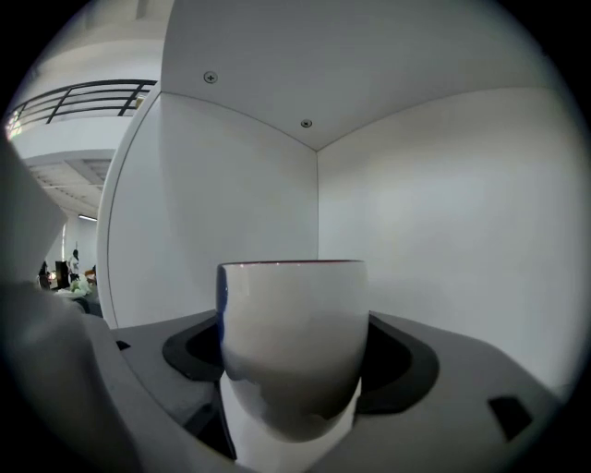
What depth would a depth sensor at the camera report for the cup at pixel (x=294, y=323)?
About 5.0 cm from the camera.
Say the depth of the surface at (x=369, y=220).
I'd estimate 15.7 cm.
depth from camera for the surface at (x=396, y=122)
Around 12.0 cm.
Between the surface at (x=310, y=238) and the surface at (x=244, y=151), what's closest to the camera?
Looks like the surface at (x=244, y=151).
Depth reading at the surface at (x=222, y=221)?
Its depth is about 12.9 cm.
